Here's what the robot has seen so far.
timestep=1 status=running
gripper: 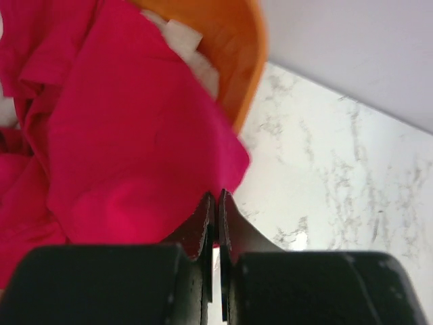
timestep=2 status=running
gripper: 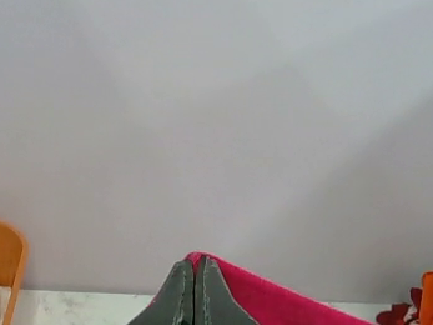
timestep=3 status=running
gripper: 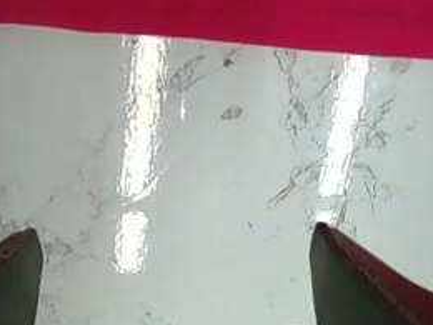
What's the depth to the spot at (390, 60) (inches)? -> 13.0
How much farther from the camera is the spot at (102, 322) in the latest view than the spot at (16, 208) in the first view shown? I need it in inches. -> 3.8
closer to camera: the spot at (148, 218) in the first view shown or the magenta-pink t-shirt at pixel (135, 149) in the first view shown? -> spot at (148, 218) in the first view shown
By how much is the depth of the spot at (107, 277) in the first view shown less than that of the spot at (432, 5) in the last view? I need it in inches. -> 11.5
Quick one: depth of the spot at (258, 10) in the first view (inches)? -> 8.9
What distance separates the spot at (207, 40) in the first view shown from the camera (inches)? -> 12.3
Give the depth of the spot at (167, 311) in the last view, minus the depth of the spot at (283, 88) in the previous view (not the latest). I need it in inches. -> -19.2
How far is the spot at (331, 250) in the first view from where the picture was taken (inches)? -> 1.3
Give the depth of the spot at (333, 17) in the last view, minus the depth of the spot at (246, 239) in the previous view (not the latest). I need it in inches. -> -25.7
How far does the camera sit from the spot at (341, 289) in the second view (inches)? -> 43.3
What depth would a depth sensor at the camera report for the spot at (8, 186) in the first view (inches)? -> 9.1
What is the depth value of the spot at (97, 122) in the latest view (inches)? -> 11.2
